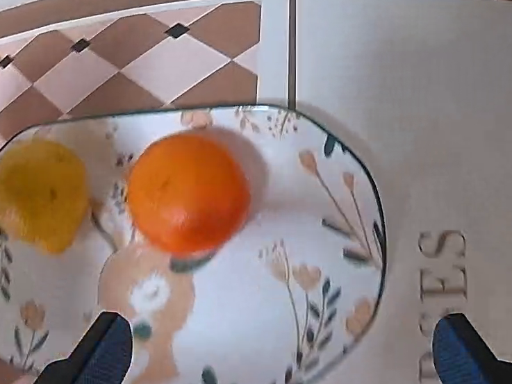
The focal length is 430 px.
Prompt: If told to leave out the wider object, which of the oval patterned plate @ <250, 320> or the larger orange @ <188, 198> would you keep?
Response: The larger orange

Prompt: Which is more likely to get stuck when fed through a small hole, the oval patterned plate @ <250, 320> or the larger orange @ <188, 198>?
Response: The oval patterned plate

